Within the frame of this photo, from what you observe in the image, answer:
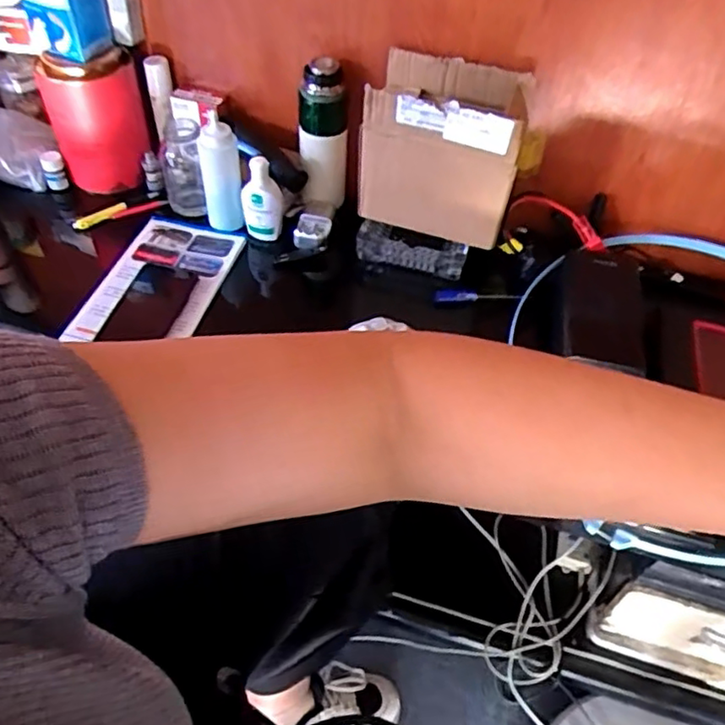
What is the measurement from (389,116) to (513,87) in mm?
152

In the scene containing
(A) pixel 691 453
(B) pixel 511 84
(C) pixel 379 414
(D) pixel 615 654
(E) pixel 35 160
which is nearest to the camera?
(A) pixel 691 453

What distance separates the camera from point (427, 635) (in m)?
0.888

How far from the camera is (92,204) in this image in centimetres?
98.9

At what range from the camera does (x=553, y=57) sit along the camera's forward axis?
751 mm

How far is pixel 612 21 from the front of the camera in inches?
27.48

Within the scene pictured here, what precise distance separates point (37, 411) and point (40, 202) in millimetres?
961

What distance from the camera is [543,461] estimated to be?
27.9 cm

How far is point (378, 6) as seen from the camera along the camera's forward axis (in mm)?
808

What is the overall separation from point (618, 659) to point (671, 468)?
2.460 ft

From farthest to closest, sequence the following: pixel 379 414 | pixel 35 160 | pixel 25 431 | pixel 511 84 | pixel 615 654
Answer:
pixel 35 160
pixel 615 654
pixel 511 84
pixel 379 414
pixel 25 431

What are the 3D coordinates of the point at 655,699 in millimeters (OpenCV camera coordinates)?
(397, 457, 846)

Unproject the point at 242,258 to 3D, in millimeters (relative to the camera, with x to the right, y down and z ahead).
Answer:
(-177, -154, 918)

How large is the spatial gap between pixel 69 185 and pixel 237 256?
32.1cm

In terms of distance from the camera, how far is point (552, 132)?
2.670 ft

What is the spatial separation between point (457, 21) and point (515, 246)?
0.936 ft

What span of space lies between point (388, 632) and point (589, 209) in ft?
2.156

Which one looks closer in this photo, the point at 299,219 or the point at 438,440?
the point at 438,440

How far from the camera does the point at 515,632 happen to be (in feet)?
2.856

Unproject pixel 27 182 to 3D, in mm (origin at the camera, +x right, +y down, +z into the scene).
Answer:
(-532, -287, 991)

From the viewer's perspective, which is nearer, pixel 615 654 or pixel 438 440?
pixel 438 440

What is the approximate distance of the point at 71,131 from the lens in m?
0.940

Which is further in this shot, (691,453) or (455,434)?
(455,434)
